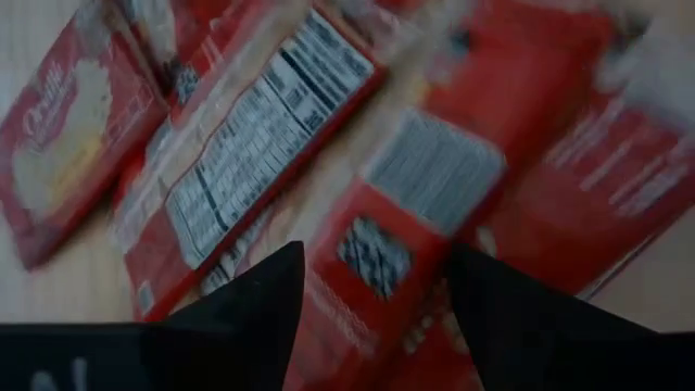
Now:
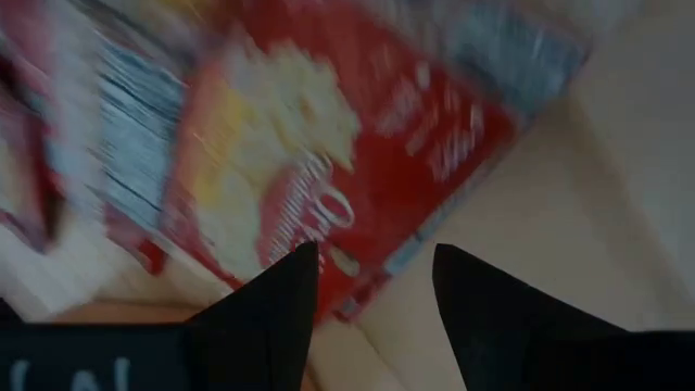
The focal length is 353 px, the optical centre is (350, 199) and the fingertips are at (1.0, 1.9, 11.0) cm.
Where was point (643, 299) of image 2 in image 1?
out of view
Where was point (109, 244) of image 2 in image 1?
[114, 271]
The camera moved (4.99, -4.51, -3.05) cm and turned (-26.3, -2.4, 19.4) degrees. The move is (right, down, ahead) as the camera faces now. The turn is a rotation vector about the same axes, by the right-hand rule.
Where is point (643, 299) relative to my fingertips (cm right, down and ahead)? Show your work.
In image 1: out of view, so can't triangulate
Depth by eye ≈ 12.3 cm
Right of the camera ≈ 10.4 cm
Down from the camera ≈ 3.5 cm
Offset = (right, down, depth) - fingertips = (10.4, 3.5, 12.3) - (1.0, 1.9, 11.0) = (9.4, 1.6, 1.3) cm
Would closing now pinch that exact spot? no
